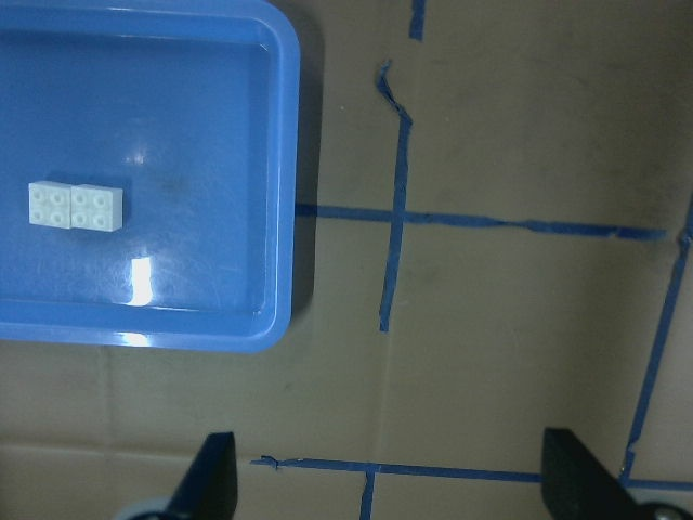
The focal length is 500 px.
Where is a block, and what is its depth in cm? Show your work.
Pixel: (49, 197)
Endpoints: (49, 182), (49, 225)
Apparent size = 225 - 182 = 43 px
Physical size ~ 3.4 cm
Depth = focal length * physical size / apparent size = 500 * 3.4 / 43 = 39.5 cm
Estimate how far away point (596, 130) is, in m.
0.39
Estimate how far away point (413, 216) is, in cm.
40.9
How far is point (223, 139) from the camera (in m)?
0.40
